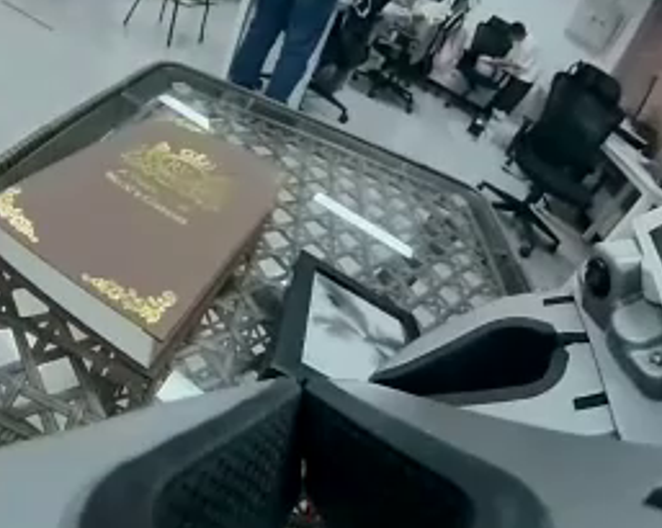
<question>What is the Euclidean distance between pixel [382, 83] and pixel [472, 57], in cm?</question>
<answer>153</answer>
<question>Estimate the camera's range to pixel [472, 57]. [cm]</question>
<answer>400</answer>
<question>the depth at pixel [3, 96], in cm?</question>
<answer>120</answer>
